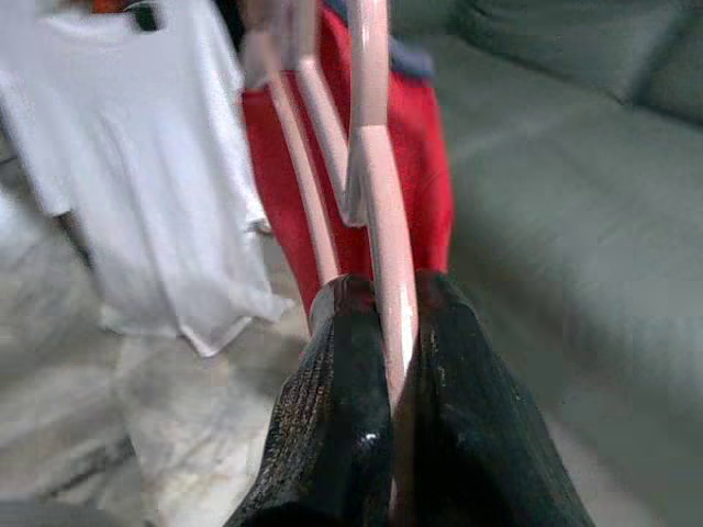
Q: What distance separates the spot at (554,92) from the camera? (in mm) Answer in JSON.
A: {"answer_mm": 883}
Q: Can you tell how far the spot at (599,104) is from the camera? (in mm) Answer in JSON.
A: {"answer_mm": 860}
Q: Quick sanity check: the spot at (171,407) more than 2000 mm out from the camera? Answer in JSON.
A: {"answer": false}
Q: Distance of the spot at (599,104) relative to the spot at (402,242)? (in mm) Answer in JSON.
A: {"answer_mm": 963}
Q: What distance is the spot at (253,377) from the camera at? (in mm) Answer in JSON.
A: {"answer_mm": 912}
Q: How far does the camera sit from the spot at (402,242)? (in mm) Answer in JSON.
A: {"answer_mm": 77}
